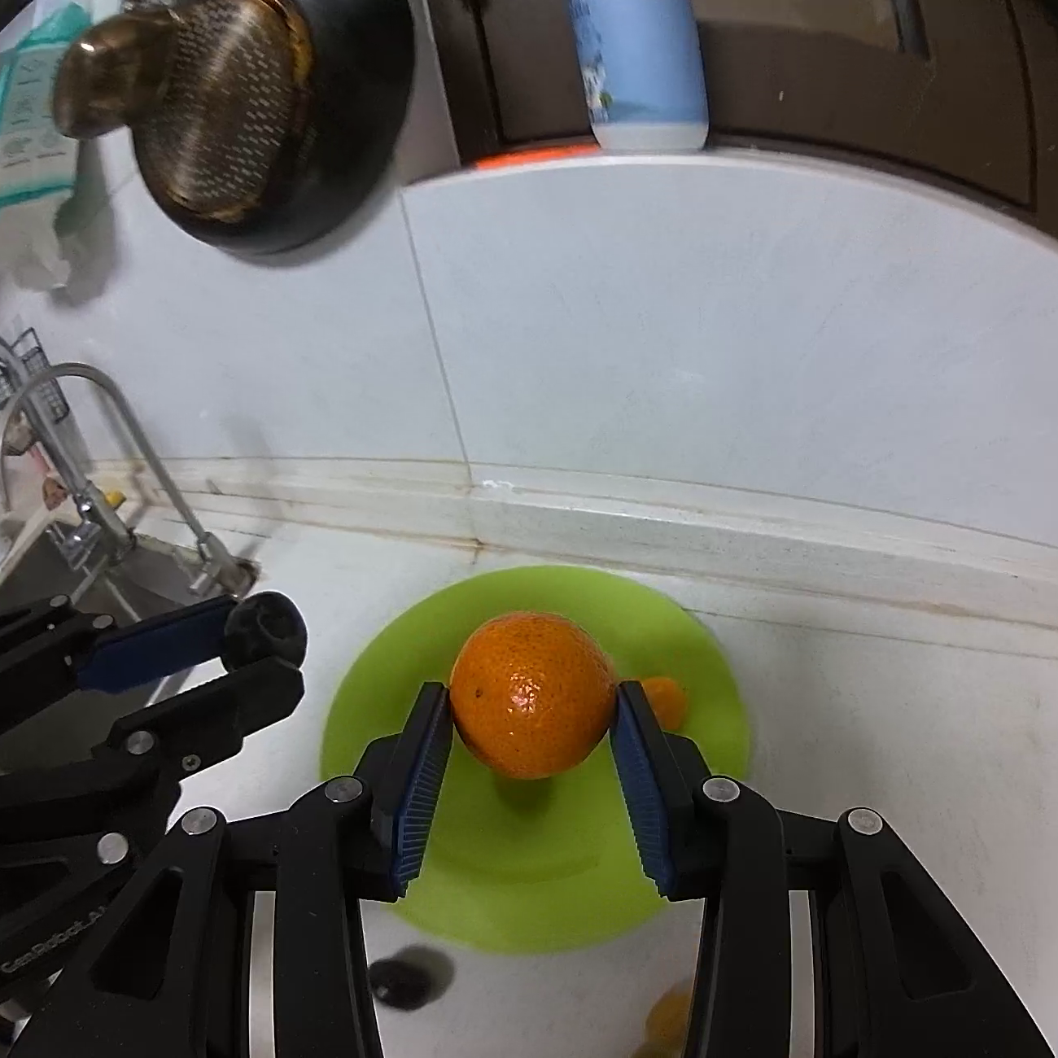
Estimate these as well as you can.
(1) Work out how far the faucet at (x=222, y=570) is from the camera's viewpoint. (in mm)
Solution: Approximately 375 mm
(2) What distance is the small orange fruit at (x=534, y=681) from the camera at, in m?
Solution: Approximately 0.104 m
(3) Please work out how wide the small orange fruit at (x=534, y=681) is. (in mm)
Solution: Approximately 37 mm
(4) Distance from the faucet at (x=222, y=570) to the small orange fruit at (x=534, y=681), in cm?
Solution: Approximately 38.0 cm
